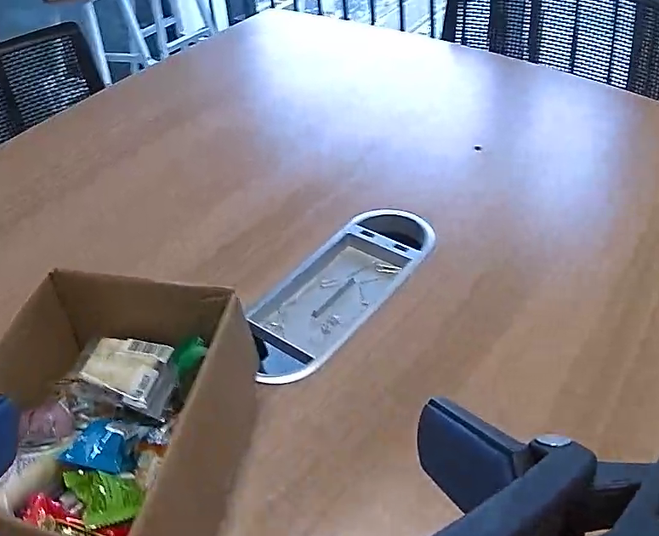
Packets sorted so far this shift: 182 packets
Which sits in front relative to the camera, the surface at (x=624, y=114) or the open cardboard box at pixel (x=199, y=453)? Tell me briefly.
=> Closer: the open cardboard box at pixel (x=199, y=453)
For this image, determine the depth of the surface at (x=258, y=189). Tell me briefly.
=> It's roughly 70.8cm from the lens.
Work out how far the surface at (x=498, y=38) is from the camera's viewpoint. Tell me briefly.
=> Around 108.5cm.
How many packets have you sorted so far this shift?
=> I have sorted 182 packets so far this shift.
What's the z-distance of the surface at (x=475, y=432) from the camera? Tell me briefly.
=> It's 11.2cm away.
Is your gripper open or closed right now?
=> My gripper looks open, with a wide gap between the dark finger on the right and the blue tip at the left edge.
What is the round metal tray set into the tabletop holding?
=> The metal tray set into the tabletop is long with rounded ends, not round, and it holds a few small loose items that look like paper clips.
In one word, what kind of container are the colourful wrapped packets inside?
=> Box
